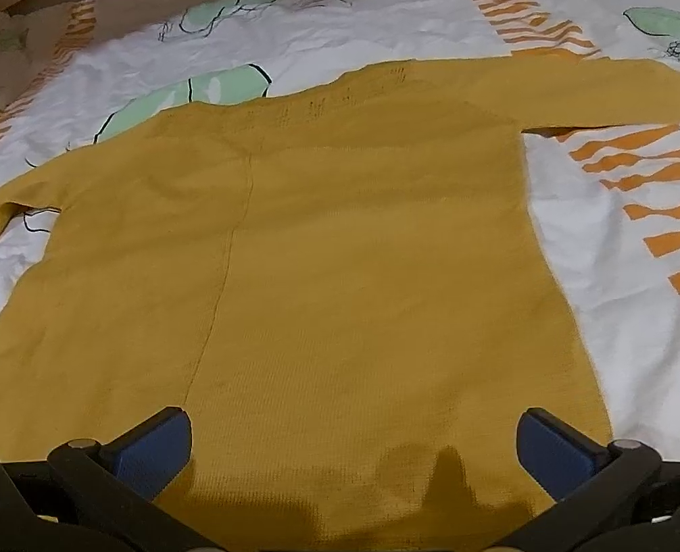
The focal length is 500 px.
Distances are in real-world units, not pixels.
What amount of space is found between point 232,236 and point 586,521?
0.28 meters

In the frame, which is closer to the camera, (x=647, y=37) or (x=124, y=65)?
(x=647, y=37)

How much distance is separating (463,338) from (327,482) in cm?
9.0

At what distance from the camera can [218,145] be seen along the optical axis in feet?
1.40

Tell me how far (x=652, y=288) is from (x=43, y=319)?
1.241 feet

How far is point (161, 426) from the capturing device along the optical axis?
0.11m

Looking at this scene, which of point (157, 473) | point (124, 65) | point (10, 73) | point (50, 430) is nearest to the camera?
point (157, 473)

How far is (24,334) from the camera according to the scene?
30.2cm

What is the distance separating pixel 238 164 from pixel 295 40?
295 mm

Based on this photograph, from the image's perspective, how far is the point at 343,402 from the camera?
0.698 ft

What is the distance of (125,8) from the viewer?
3.229ft

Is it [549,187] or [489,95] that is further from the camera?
[489,95]

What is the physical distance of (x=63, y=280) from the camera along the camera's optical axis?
335mm

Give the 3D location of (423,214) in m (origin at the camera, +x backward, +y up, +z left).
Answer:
(-0.289, 0.036, -0.048)

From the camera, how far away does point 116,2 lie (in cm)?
99.7

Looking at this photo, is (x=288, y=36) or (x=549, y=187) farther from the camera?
(x=288, y=36)

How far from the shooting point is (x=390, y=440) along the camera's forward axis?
194 mm

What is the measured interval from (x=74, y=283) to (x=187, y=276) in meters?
0.10

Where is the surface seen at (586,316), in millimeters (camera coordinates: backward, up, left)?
(-223, -19, -119)

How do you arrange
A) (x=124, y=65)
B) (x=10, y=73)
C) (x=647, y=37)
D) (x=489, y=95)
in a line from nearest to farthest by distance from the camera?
1. (x=489, y=95)
2. (x=647, y=37)
3. (x=124, y=65)
4. (x=10, y=73)

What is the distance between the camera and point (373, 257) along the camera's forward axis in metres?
0.27

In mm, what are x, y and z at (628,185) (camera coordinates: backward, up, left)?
(-286, 61, -187)

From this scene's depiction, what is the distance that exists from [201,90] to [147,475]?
1.704 ft
